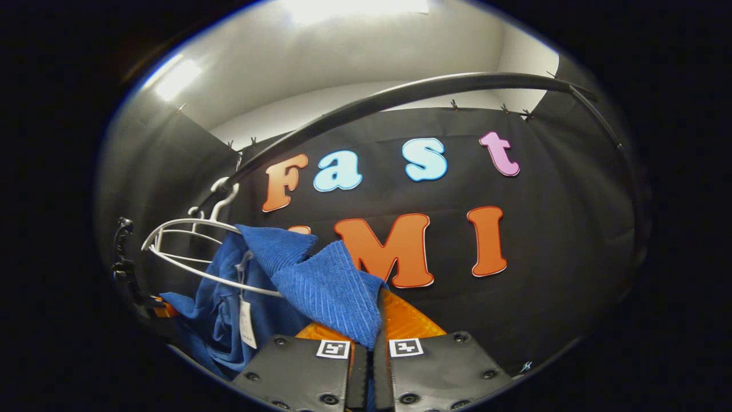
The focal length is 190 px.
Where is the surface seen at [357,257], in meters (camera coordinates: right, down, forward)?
(-0.041, 0.209, 0.682)

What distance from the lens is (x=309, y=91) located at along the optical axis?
172.2cm

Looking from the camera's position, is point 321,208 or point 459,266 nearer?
point 459,266

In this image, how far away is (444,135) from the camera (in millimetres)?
794

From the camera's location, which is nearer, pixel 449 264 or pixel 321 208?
pixel 449 264

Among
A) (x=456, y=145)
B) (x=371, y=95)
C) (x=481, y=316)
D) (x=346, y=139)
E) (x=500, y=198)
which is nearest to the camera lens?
(x=371, y=95)

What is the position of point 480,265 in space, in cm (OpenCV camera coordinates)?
(42.3, 23.7, 57.0)

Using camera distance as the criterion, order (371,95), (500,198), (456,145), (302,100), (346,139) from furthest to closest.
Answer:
(302,100) → (346,139) → (456,145) → (500,198) → (371,95)

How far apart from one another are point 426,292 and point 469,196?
1.512ft

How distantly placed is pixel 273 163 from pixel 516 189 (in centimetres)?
133.2

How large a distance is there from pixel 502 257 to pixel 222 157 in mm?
1554

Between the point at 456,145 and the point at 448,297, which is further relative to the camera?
the point at 456,145

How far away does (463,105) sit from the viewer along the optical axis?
2.874ft

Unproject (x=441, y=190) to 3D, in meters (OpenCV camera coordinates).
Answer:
(0.298, -0.089, 0.703)

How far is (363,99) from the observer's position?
0.432 ft

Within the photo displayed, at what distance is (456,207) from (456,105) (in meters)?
0.78

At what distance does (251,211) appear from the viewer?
2.935 feet

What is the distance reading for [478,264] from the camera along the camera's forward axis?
0.57 meters

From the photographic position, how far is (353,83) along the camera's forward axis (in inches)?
65.96

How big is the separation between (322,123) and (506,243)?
771mm

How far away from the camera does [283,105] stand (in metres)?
1.72

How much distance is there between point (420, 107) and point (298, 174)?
83.1cm

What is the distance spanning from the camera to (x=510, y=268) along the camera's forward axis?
0.53m
